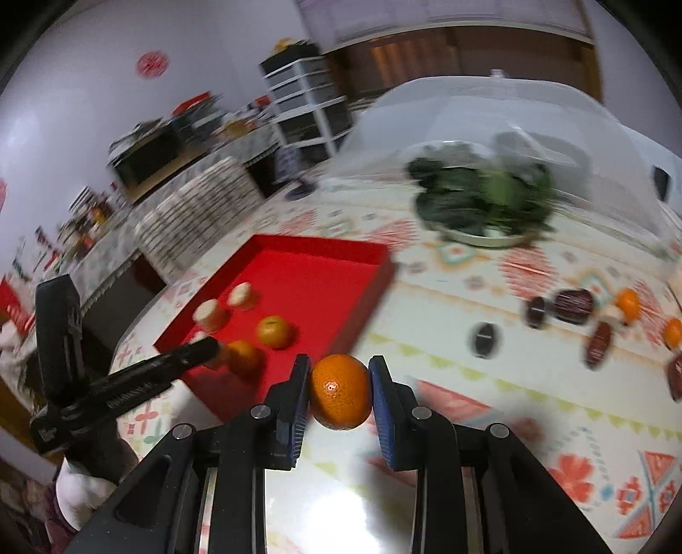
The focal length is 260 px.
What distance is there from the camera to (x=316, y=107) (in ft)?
3.739

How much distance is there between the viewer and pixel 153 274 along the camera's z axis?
1.310 meters

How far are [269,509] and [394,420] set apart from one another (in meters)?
0.169

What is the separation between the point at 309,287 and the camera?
31.6 cm

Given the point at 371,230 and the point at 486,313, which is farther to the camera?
the point at 371,230

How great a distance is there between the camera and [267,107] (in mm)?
1413

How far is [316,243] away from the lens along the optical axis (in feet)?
1.095

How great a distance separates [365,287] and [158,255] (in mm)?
626

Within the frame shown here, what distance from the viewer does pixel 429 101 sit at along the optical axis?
0.379 metres

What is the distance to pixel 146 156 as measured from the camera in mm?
914

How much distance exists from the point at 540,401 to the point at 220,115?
1.971 meters

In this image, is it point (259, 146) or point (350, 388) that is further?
point (259, 146)

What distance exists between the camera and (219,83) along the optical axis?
4.355 ft

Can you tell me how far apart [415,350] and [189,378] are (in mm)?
256

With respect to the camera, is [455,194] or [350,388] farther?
[455,194]

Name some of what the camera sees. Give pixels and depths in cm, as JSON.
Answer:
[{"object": "patterned tablecloth", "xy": [489, 418], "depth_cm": 15.6}]

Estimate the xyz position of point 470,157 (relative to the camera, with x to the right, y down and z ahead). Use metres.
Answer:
(0.265, -0.271, 0.420)

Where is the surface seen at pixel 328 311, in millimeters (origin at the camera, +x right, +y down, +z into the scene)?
(-9, 19, 280)
